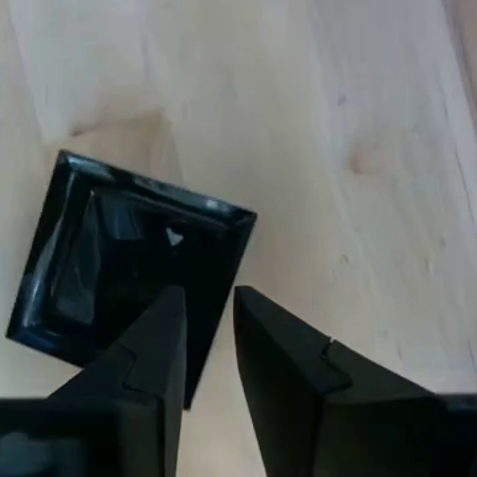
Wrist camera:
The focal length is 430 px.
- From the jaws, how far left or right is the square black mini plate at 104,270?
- Looks like 0.034 m left.
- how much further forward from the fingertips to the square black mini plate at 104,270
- That'd be 0.027 m.
